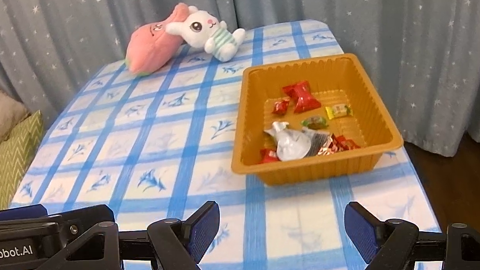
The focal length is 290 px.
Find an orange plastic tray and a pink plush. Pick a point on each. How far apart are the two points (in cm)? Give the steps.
Orange plastic tray: at (338, 79), depth ≈ 54.9 cm
Pink plush: at (151, 47), depth ≈ 68.8 cm
Offset in the image plane ≈ 46.7 cm
Depth offset = 68.8 − 54.9 = 13.9 cm
Total distance = √(offset in the image plane² + depth offset²) = √(46.7² + 13.9²) = 48.7 cm
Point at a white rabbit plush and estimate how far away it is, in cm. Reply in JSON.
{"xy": [203, 31], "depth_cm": 66.8}
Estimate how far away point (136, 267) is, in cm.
29.8
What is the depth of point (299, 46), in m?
0.736
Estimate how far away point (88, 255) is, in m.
0.070
